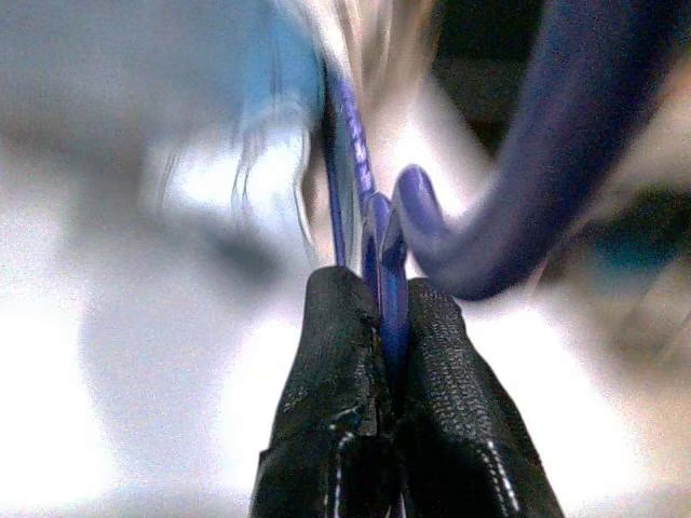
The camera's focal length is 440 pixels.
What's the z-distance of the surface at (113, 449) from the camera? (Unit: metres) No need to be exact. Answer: Approximately 0.20 metres.
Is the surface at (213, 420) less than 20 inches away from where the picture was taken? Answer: yes
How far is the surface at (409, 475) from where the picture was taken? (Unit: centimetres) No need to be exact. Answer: The depth is 6 centimetres.
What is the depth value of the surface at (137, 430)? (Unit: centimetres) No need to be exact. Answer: 21 centimetres or so.
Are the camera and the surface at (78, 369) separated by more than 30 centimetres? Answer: no
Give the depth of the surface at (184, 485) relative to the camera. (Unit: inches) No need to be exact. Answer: 7 inches, roughly.
